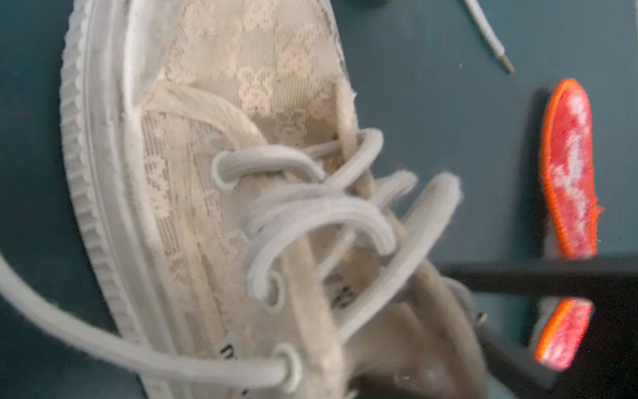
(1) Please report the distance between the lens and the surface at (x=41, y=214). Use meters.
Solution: About 0.115m.
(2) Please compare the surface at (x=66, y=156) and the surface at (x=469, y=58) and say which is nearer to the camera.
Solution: The surface at (x=66, y=156).
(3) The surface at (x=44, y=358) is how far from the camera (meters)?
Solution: About 0.109m.
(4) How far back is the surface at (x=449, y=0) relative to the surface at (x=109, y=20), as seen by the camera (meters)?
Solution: About 0.175m.
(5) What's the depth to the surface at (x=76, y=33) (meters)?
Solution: About 0.109m.
